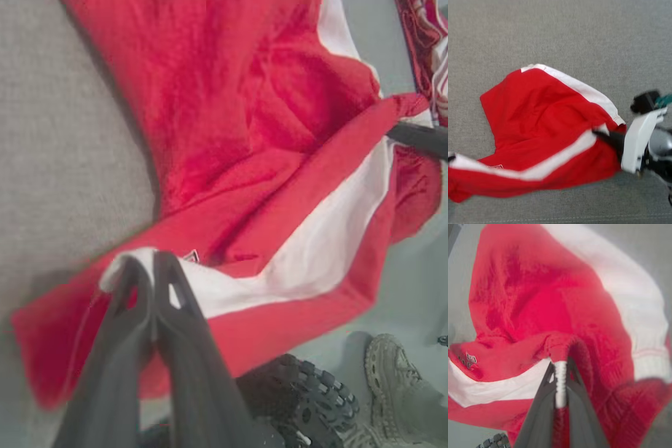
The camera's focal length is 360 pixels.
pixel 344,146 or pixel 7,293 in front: Pixel 7,293.
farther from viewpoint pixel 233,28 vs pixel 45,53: Pixel 233,28.
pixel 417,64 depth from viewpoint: 18.2 in.
